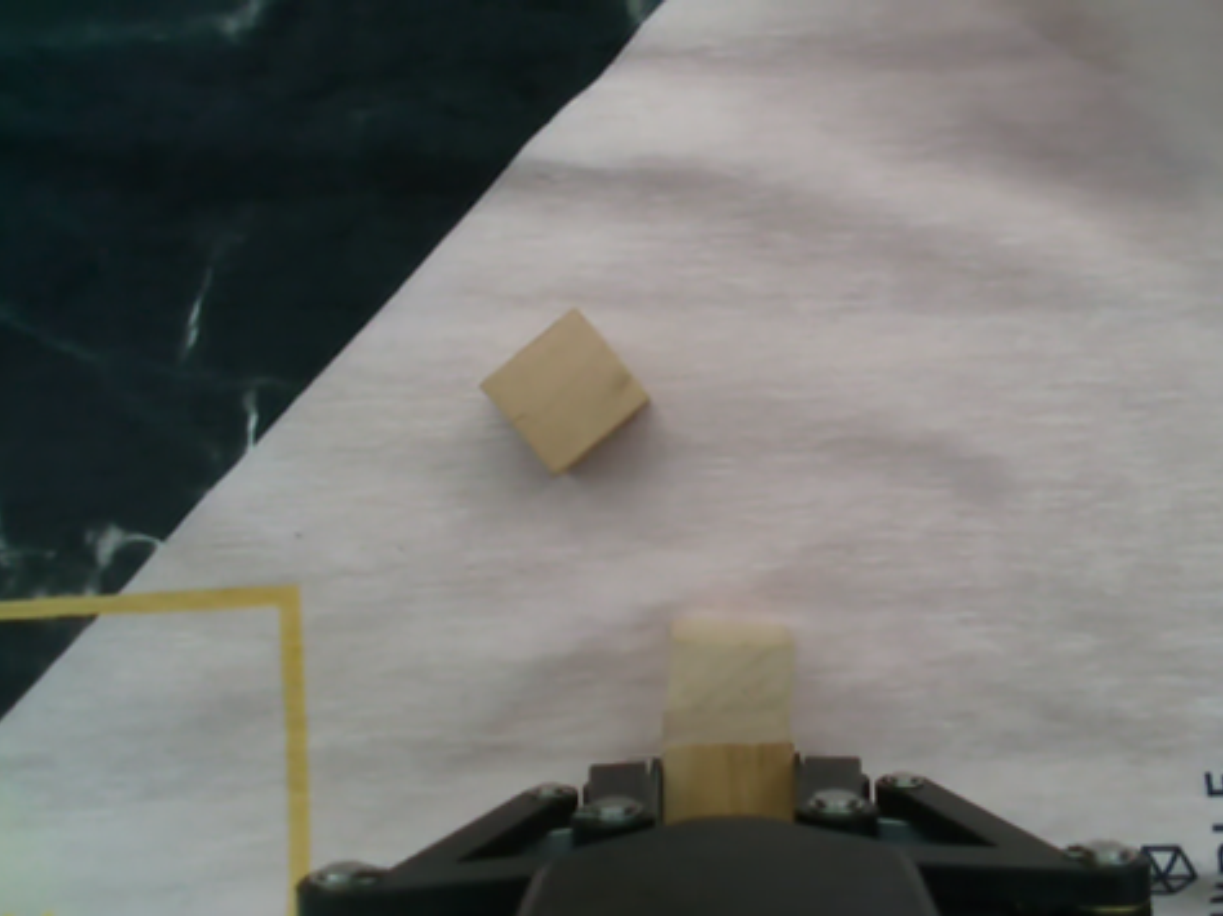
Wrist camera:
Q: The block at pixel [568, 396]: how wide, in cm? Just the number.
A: 2.9
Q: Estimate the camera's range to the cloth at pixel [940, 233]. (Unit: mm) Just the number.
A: 313
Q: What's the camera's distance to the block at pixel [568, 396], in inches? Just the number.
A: 11.1
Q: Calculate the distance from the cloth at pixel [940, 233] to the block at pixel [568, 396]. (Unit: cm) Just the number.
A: 11.0
